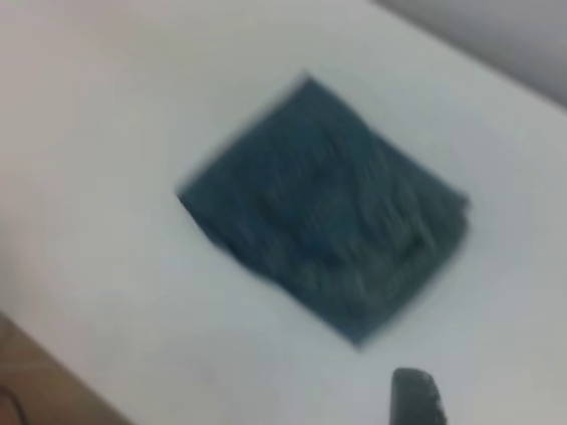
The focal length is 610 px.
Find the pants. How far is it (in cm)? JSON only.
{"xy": [322, 211], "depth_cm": 64.0}
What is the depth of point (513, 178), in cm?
68.3
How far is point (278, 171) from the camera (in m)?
0.659
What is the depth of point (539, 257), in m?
0.645
